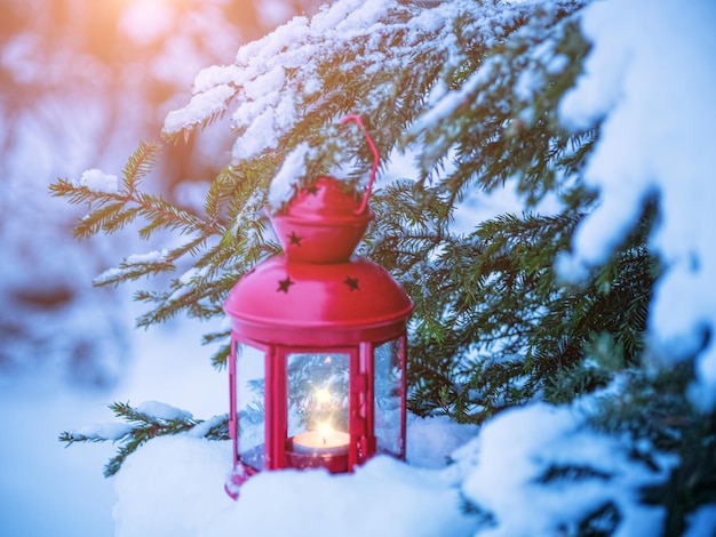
the lantern top vent at [321, 223] measured width: 6 centimetres
larger of pair the lit candle at [321, 441] and the red lantern at [317, 343]: the red lantern
the red lantern at [317, 343] width across: 11 centimetres
est. length of the lantern roof at [318, 303]: 11 centimetres
the glass pane of lantern at [251, 406] actual length: 9 centimetres
the glass pane of lantern at [251, 406] depth: 77 centimetres
